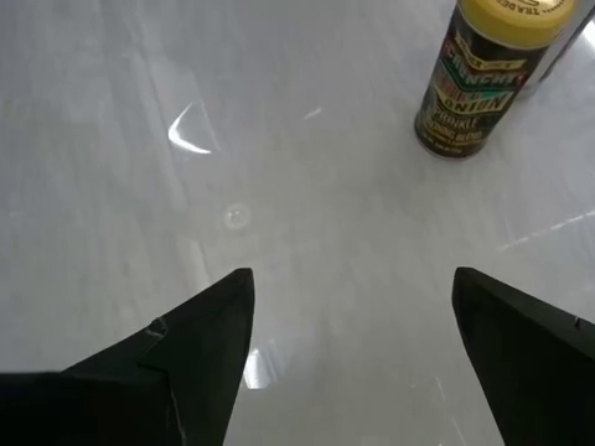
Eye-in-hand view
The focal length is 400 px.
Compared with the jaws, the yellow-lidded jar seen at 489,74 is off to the right.
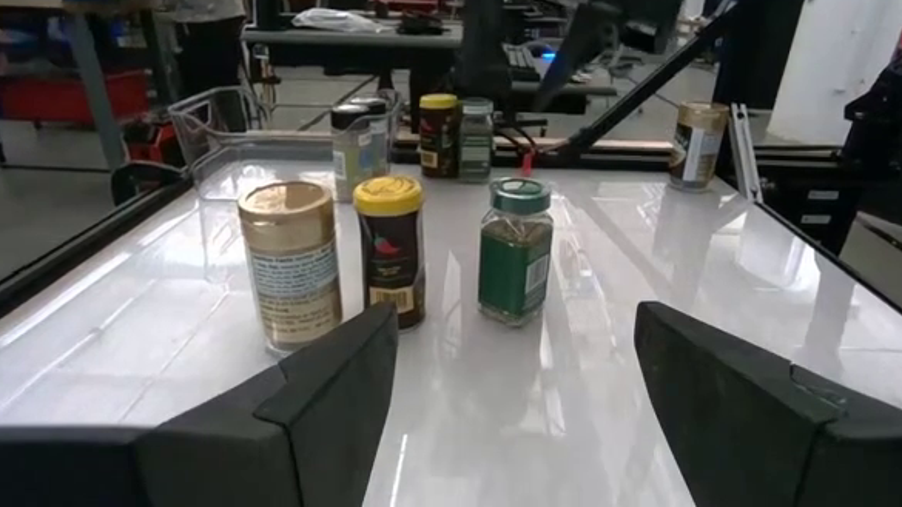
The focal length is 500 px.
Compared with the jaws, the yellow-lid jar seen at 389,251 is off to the left.
